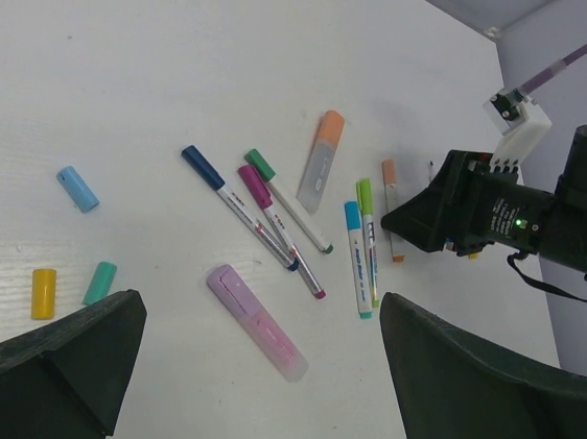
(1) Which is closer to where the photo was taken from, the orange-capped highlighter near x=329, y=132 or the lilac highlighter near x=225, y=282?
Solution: the lilac highlighter
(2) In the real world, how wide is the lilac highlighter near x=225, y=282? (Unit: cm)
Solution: 2.2 cm
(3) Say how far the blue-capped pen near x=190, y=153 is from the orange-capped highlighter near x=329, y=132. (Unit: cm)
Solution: 15.8 cm
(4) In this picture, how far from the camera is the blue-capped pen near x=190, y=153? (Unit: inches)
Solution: 12.7 in
